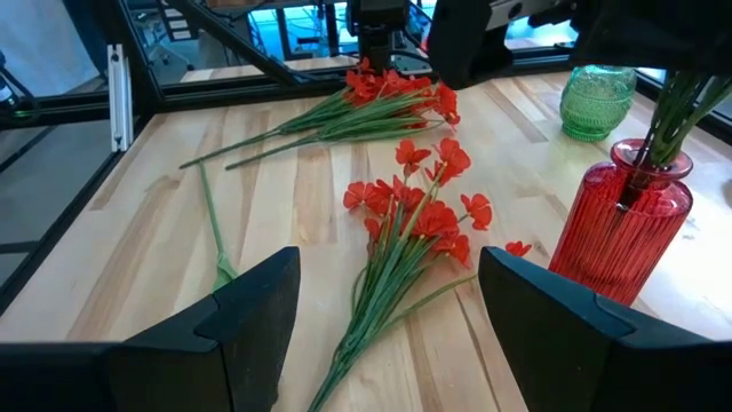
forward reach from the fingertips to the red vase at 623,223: 3 in
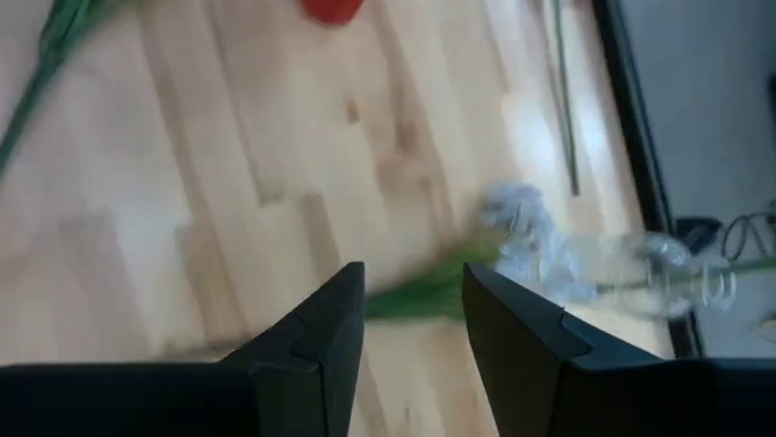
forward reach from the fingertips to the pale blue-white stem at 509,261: 7 in
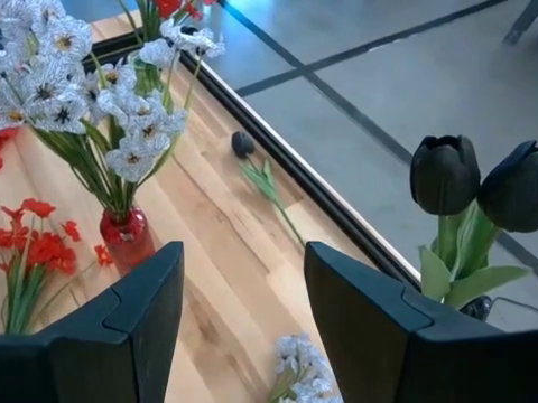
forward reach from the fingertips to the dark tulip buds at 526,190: 3 in
